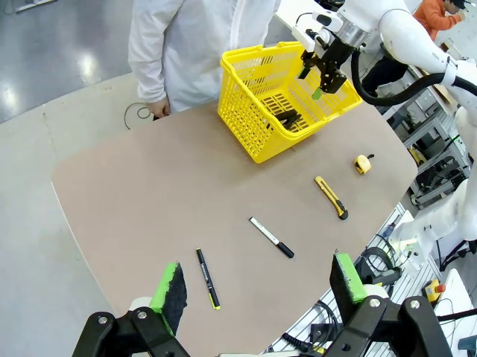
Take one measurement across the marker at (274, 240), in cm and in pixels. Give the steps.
True span ≈ 13.9 cm
Edge pixels: (249, 218), (293, 257)
Span in pixels = √((293 - 249)² + (257 - 218)²) = 59 px
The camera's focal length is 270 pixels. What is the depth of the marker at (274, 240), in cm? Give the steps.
Distance = focal length · true span / span in pixels = 270 · 13.9 / 59 = 63.6 cm
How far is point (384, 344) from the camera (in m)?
0.739
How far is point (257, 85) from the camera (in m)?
0.750
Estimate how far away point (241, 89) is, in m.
0.561
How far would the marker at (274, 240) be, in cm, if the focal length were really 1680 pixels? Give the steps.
Distance = focal length · true span / span in pixels = 1680 · 13.9 / 59 = 395.8 cm
